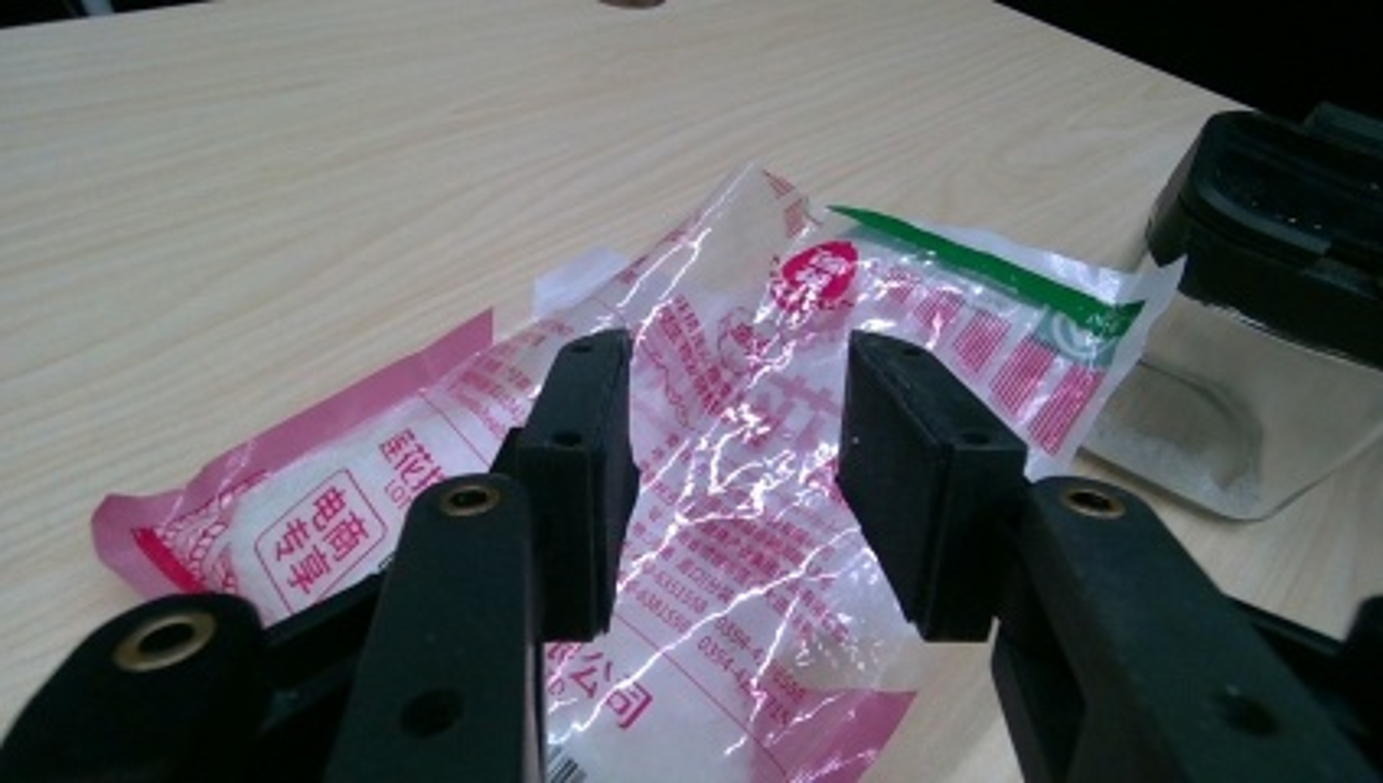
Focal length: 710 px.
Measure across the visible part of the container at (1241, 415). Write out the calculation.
True span ≈ 12.4 cm
Edge pixels: (1213, 513), (1326, 108)
Span in the image = √((1326 - 1213)² + (513 - 108)²) = 420 px
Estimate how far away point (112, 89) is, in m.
0.308
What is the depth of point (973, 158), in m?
0.355
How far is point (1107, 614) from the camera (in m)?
0.057
